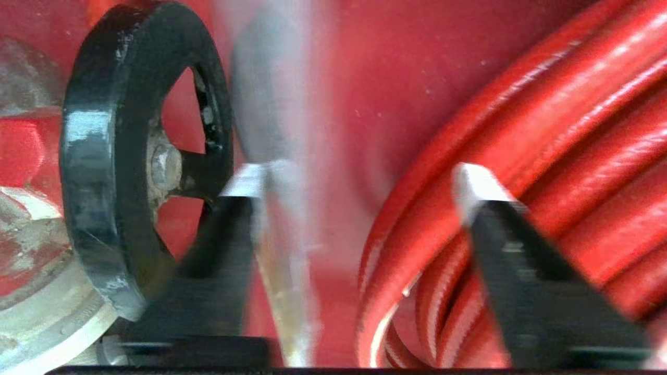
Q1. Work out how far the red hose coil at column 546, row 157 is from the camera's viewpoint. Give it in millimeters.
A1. That's 134 millimeters.

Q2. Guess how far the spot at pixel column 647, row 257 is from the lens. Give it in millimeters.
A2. The camera is 111 millimeters from the spot at pixel column 647, row 257.

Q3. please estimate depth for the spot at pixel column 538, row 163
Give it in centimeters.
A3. Its depth is about 13.5 centimeters.

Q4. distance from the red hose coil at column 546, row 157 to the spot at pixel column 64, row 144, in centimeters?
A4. Straight line: 16.0 centimeters.

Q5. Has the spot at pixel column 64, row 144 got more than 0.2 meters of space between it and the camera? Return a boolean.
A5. false

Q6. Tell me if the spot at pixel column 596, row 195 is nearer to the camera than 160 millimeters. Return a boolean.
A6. true

